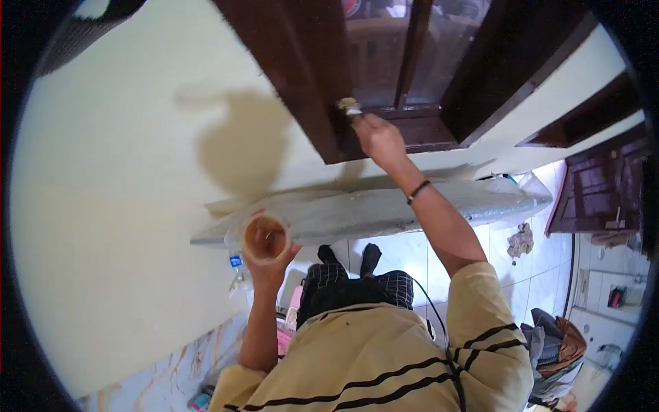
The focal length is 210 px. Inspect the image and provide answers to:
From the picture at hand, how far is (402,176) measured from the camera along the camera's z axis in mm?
370

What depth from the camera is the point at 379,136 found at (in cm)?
34.8

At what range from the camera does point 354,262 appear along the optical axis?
1.216 meters

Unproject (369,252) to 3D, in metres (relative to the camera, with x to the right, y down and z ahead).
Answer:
(0.212, 0.269, 1.217)

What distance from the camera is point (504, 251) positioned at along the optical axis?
1.059 m

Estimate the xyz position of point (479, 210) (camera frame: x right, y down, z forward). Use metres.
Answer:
(0.384, 0.011, 0.462)

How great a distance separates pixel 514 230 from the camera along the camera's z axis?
40.52 inches

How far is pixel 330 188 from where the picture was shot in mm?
823

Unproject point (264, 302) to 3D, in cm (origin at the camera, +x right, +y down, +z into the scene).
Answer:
(-11.5, 15.9, 31.2)

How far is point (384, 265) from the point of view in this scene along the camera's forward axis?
3.870 feet

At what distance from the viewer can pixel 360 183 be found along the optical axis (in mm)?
838

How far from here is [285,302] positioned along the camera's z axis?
1.192 metres
